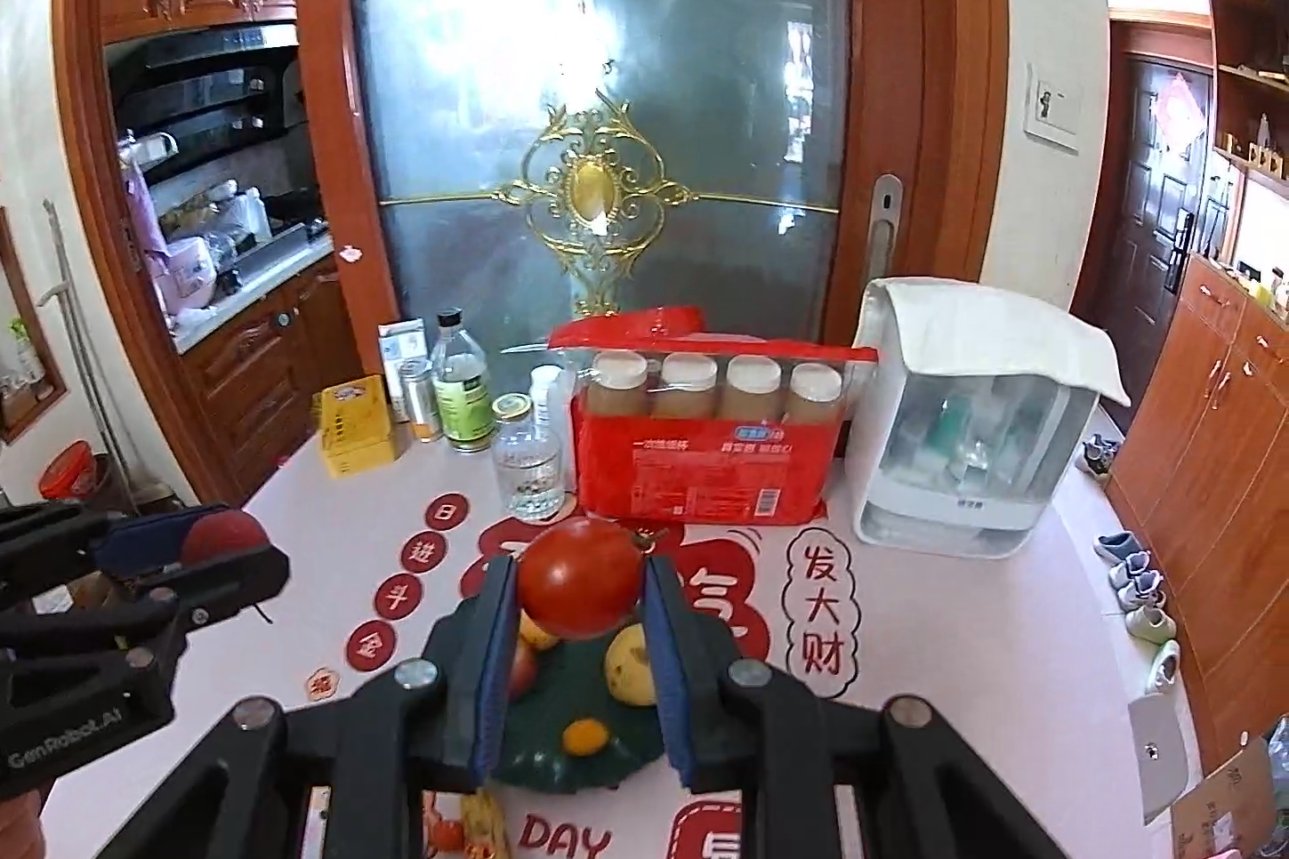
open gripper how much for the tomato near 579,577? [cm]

2.5 centimeters

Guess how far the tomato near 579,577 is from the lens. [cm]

10.5 centimeters

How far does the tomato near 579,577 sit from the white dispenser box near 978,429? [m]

0.533 meters

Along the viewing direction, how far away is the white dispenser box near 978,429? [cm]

44.7 centimeters

